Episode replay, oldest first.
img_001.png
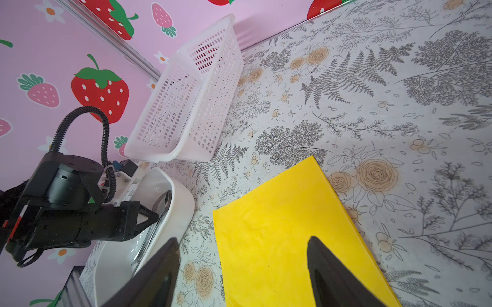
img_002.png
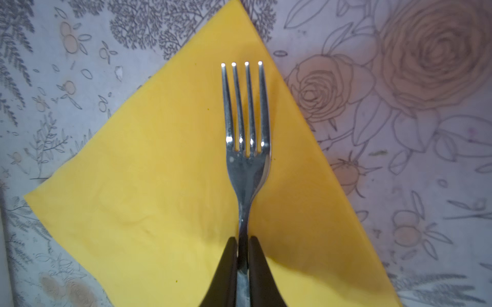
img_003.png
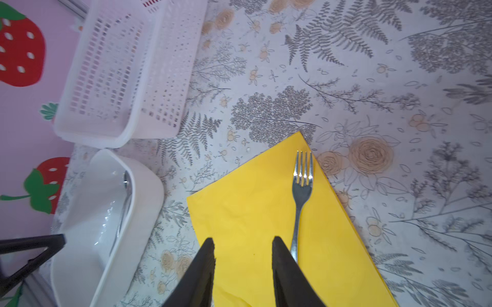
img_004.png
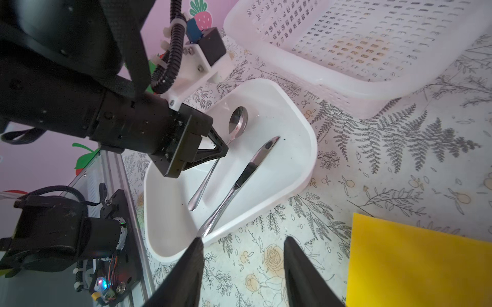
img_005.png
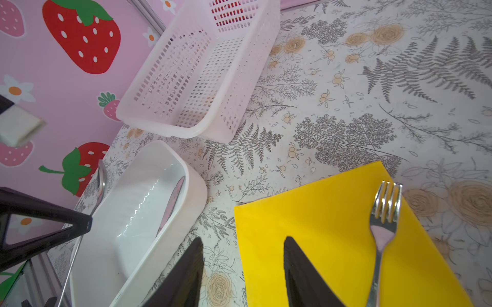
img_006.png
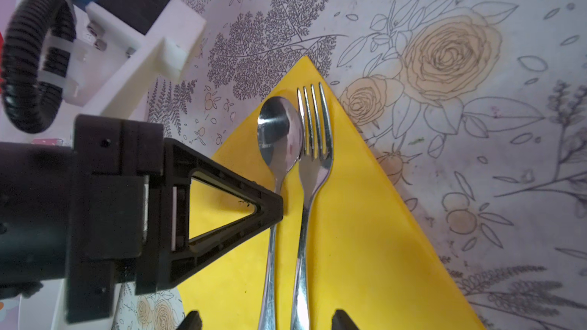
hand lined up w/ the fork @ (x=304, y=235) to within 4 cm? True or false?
true
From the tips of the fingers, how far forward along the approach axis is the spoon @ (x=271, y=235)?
~7.5 cm
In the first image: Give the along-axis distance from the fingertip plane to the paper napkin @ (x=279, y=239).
~9.6 cm
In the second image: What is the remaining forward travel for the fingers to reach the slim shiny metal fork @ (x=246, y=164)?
~1.0 cm
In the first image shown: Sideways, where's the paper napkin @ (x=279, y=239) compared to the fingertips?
right: 5.2 cm
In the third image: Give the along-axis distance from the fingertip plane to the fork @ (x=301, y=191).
~10.1 cm
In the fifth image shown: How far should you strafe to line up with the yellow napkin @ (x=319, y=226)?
right: 9.2 cm
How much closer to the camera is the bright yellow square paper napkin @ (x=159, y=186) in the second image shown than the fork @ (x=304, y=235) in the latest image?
4.7 cm
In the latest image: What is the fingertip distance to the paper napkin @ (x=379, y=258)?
~6.8 cm
